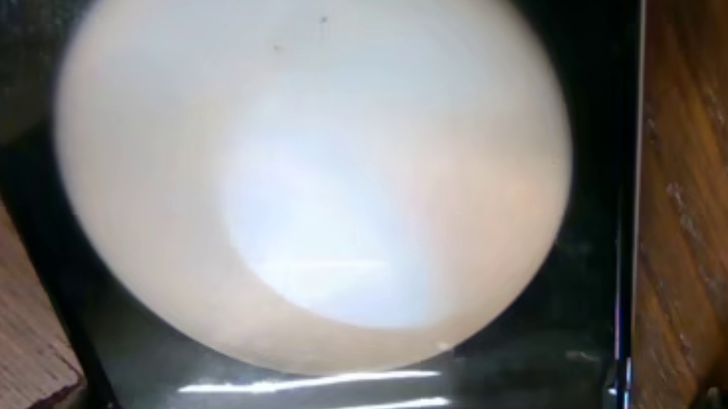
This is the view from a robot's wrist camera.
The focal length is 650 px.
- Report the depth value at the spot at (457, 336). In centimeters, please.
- 8 centimetres.
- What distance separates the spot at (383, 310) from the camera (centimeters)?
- 8 centimetres.
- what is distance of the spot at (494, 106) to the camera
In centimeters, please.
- 7 centimetres.
